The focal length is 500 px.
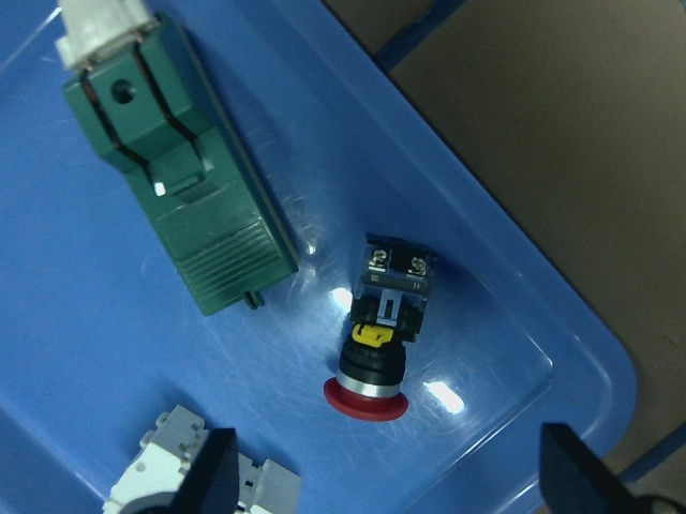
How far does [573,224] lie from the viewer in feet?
0.767

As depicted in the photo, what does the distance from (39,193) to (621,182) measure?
0.269 metres

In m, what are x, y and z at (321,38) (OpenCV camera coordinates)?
(-0.010, -0.086, 0.194)

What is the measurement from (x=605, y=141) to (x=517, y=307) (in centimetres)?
8.6

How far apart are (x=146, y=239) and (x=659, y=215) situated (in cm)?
24.1

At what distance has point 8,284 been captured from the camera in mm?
235

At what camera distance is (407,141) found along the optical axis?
0.200 metres

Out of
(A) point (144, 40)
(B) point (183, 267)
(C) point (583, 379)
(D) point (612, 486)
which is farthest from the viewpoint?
(C) point (583, 379)

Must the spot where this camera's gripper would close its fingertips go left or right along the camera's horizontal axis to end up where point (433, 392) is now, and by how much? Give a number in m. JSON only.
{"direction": "right", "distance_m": 0.031}

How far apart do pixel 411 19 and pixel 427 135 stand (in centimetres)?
6.0

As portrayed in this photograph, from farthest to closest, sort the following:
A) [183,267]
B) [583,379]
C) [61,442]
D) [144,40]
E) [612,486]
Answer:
[61,442]
[583,379]
[183,267]
[144,40]
[612,486]

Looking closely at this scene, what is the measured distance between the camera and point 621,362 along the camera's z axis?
0.213 m

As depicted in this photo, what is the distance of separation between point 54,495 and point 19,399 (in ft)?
0.164

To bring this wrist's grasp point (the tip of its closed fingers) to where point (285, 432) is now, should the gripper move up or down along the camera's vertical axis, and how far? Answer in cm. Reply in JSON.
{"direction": "down", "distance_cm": 2.9}

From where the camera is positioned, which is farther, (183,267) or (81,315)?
(81,315)

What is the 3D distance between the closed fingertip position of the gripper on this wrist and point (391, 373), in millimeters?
51

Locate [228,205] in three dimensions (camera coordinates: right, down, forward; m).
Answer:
(-0.047, -0.022, 0.201)

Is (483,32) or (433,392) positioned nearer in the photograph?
(483,32)

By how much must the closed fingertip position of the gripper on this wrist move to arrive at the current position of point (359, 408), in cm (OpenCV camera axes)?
(-0.7, 0.6, 4.9)

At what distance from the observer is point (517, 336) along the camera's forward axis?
23.9cm

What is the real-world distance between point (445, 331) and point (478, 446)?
63 mm

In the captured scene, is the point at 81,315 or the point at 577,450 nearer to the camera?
the point at 577,450

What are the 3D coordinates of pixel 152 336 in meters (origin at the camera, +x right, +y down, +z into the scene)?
(-0.093, 0.038, 0.240)

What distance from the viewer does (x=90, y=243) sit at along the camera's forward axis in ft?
0.762

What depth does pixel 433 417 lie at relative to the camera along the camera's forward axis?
0.247 meters

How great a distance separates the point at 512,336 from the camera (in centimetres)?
24.0

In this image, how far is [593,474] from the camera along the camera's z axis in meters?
0.115
